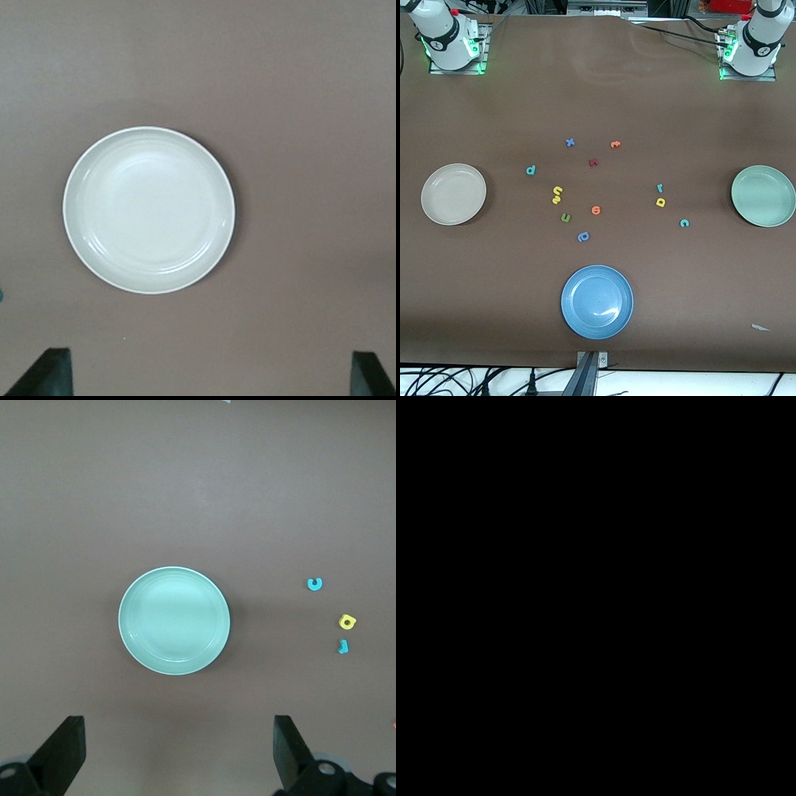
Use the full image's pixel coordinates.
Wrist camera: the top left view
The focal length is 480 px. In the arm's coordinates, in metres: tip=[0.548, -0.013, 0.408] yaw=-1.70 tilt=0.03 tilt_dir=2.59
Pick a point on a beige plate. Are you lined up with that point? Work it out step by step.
Beige plate: at (148, 209)
Spot straight below the gripper: (238, 191)
Error right in the image ≈ -0.107 m
Error up in the image ≈ -0.018 m
Image right, in the arm's axes = (cos(yaw), sin(yaw)) = (cos(-1.70), sin(-1.70)) = (-0.129, -0.992)
Image up, in the arm's axes = (-sin(yaw), cos(yaw)) = (0.992, -0.129)
Move = error right * image right + error up * image up = -0.107 * (-0.129, -0.992) + (-0.018) * (0.992, -0.129) = (-0.004, 0.108) m
Goal = tip + move = (0.548, -0.013) + (-0.004, 0.108) = (0.544, 0.095) m
Length of the move = sqrt((-0.004)^2 + 0.108^2) = 0.108 m
Lined up (within 0.02 m)? 0.108 >= 0.02, so no
